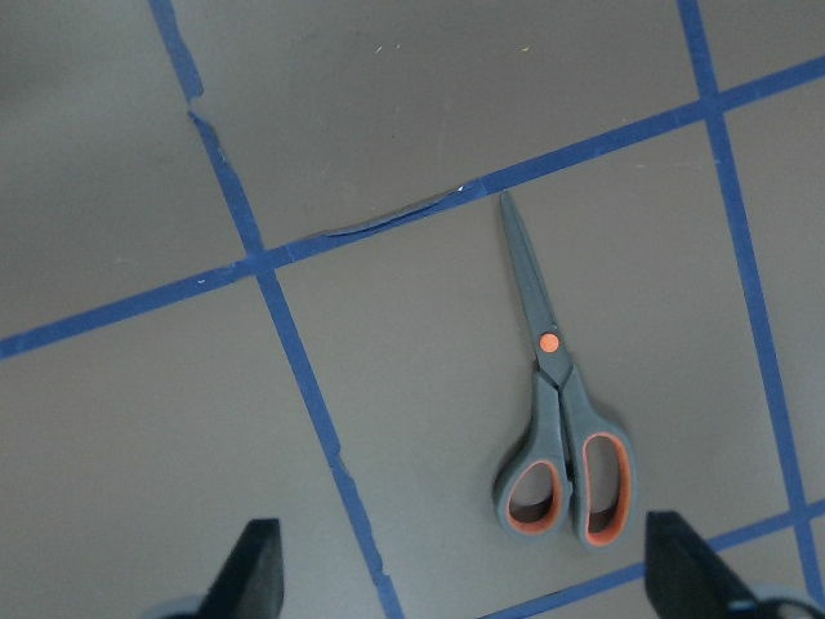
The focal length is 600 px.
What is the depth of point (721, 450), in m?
0.338
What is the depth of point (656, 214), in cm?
31.1
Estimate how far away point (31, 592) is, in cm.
32.8
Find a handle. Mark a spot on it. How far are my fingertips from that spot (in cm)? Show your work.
Where the fingertips would meet: pixel (459, 525), depth ≈ 16.0 cm
Handle: pixel (543, 450), depth ≈ 32.1 cm
Ahead = object depth − fingertip depth = 32.1 − 16.0 = 16.1 cm
Right of the fingertips ≈ 5.7 cm
Down from the fingertips ≈ 1.8 cm
Total distance = √(ahead² + right² + down²) = √(16.1² + 5.7² + 1.8²) = 17.2 cm
